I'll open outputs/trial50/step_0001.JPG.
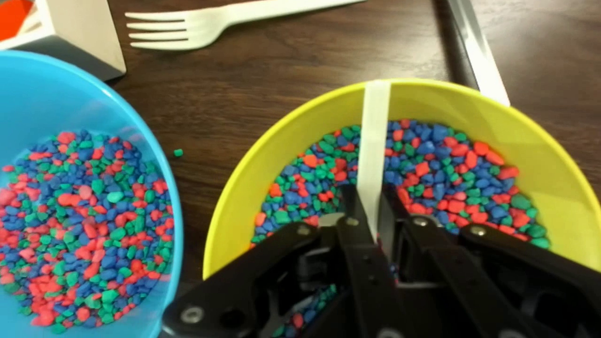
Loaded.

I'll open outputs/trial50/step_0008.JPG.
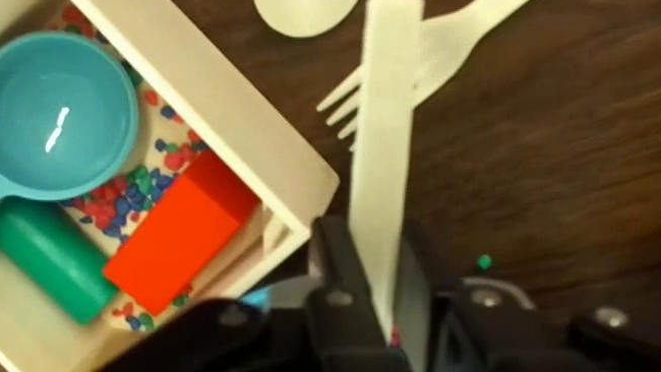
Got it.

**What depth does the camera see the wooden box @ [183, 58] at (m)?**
0.252 metres

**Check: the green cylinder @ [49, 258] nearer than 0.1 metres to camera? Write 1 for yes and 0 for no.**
0

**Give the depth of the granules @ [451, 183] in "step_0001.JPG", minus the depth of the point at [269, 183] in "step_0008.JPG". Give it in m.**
-0.057 metres

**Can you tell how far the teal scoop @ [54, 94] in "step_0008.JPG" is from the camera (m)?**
0.270 metres

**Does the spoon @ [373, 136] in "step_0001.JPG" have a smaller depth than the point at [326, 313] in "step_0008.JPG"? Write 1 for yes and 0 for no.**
0

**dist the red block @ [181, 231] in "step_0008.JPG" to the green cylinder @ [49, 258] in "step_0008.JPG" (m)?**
0.066 metres

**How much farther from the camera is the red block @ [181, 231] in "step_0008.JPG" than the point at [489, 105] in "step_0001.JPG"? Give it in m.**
0.116 metres

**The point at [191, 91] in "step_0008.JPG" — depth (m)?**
0.238 metres

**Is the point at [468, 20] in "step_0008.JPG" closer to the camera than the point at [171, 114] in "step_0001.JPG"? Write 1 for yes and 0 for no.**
0

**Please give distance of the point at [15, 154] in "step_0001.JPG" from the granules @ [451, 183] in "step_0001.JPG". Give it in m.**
0.259 metres

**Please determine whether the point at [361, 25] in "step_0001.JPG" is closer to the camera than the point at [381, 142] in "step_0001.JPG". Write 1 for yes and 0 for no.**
0

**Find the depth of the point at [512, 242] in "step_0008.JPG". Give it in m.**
0.291 metres

